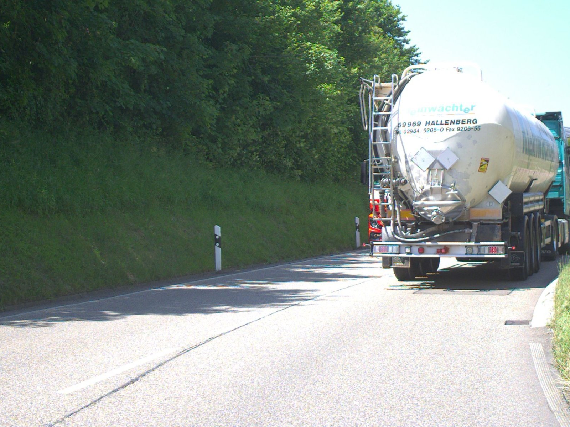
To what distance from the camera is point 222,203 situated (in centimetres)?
3304

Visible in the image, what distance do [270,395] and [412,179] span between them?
37.1 ft

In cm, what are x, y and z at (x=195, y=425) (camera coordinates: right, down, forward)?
(-61, 145, 840)

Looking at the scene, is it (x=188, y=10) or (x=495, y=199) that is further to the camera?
(x=188, y=10)

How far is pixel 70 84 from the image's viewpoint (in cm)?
3008

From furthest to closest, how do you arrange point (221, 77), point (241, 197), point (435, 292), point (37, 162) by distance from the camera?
point (221, 77) > point (241, 197) > point (37, 162) > point (435, 292)

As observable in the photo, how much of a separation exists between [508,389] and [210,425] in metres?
2.82

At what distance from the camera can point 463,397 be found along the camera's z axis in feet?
31.3

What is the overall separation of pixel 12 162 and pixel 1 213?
3.22 meters

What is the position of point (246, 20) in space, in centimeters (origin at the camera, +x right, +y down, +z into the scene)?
(-127, -637, 4057)

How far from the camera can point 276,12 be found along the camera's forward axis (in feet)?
130

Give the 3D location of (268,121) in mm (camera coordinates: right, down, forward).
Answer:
(-549, -3070, 40931)

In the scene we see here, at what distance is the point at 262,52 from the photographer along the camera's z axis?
133 ft

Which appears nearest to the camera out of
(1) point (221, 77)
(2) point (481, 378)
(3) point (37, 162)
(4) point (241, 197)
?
(2) point (481, 378)

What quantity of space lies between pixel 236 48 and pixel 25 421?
1162 inches

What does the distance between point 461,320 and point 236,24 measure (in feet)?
80.8

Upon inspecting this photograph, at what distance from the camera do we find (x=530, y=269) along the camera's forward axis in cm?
2184

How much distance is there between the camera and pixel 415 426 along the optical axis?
27.4 feet

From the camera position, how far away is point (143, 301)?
63.0ft

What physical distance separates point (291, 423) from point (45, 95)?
21516mm

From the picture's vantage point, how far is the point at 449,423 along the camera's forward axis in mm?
8477

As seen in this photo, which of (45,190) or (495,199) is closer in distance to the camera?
(495,199)

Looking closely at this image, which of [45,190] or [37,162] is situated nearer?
[45,190]
